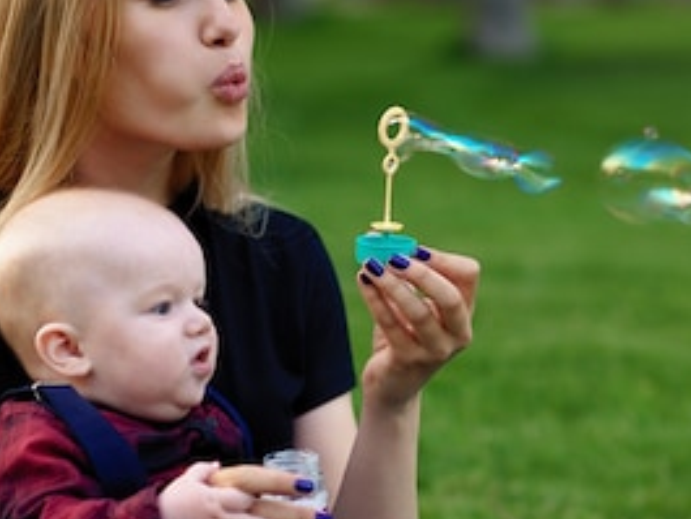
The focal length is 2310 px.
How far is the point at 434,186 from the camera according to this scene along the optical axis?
10.1 m

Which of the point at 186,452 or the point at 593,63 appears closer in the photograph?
the point at 186,452

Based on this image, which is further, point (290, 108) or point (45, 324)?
point (290, 108)

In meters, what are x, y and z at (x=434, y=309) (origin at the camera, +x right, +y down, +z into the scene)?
(0.09, 0.05, 2.40)

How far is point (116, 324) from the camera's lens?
2.26 m

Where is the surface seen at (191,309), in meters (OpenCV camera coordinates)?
(-0.15, 0.05, 2.30)

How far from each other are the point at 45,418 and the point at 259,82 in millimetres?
773

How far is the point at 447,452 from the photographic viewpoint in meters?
5.03

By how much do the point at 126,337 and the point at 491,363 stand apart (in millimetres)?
3789

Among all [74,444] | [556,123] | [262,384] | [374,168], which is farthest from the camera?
[556,123]

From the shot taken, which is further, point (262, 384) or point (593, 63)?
point (593, 63)

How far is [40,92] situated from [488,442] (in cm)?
280

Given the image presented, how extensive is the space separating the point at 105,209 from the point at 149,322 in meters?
0.14

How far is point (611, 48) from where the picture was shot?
68.4ft

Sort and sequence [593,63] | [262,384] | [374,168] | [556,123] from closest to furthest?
1. [262,384]
2. [374,168]
3. [556,123]
4. [593,63]

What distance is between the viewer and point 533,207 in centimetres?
950

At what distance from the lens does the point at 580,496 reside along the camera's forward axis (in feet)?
15.2

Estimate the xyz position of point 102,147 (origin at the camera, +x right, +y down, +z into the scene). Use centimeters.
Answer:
(-27, -12, 256)

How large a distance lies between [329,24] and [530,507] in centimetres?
1920

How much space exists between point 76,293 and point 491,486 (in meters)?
2.56

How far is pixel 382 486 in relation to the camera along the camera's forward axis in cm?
261

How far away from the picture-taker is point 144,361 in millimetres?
2258

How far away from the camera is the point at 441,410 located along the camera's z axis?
17.9 ft
